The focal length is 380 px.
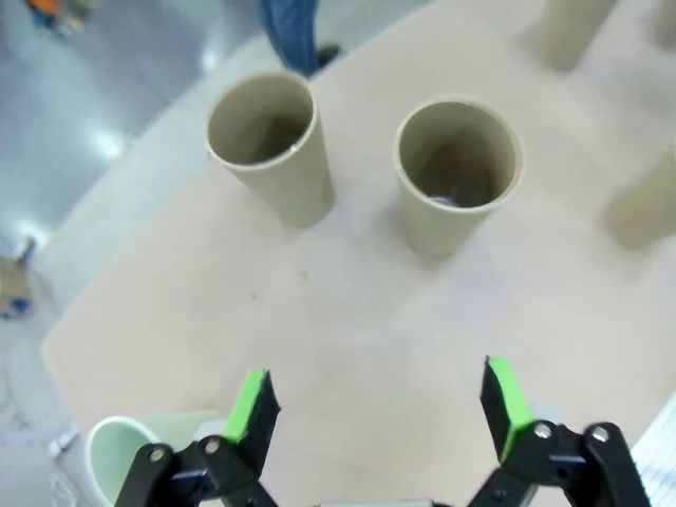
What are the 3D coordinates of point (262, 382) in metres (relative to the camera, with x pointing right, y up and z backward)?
(-0.026, -0.042, -0.126)

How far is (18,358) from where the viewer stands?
1.493 metres

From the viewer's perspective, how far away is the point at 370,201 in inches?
16.13

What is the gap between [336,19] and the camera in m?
1.579

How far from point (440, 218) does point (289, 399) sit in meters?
0.244

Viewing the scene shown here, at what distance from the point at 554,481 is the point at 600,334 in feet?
1.137

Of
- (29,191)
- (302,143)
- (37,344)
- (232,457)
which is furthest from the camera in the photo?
(29,191)

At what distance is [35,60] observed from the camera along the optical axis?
2.045 metres

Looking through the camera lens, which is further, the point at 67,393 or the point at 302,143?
the point at 67,393

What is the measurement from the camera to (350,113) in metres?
0.438

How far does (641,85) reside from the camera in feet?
1.290

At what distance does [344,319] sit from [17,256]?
2.164m

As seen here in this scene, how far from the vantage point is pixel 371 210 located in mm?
407

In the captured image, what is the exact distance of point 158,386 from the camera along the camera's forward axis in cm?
39.6

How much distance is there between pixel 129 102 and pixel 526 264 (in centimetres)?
203.7

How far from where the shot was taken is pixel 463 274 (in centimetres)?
37.9

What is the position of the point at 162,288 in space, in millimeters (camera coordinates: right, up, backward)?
(-209, -34, -421)

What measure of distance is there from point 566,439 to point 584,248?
356 millimetres

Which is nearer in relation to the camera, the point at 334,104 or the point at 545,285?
the point at 545,285

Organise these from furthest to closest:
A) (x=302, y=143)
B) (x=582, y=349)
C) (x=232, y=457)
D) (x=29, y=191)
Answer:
1. (x=29, y=191)
2. (x=582, y=349)
3. (x=302, y=143)
4. (x=232, y=457)

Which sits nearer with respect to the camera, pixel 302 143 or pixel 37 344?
pixel 302 143

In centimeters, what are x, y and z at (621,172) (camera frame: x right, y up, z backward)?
(35.0, 10.8, -37.4)

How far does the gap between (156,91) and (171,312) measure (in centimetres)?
173.4
